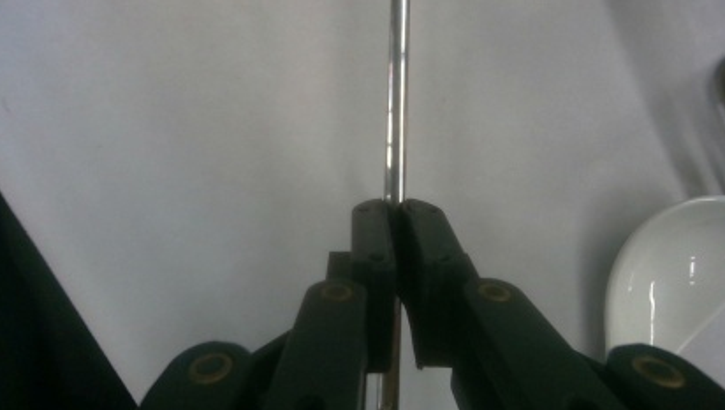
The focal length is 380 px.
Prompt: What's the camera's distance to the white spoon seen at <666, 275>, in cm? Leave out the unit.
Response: 13.7

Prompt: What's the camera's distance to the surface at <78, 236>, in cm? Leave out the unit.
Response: 13.7

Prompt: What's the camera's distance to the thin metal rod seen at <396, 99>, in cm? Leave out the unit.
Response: 13.2

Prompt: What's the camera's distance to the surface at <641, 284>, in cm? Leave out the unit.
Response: 13.8

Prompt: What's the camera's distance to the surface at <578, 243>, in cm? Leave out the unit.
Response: 13.9

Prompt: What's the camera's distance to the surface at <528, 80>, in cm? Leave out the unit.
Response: 13.3

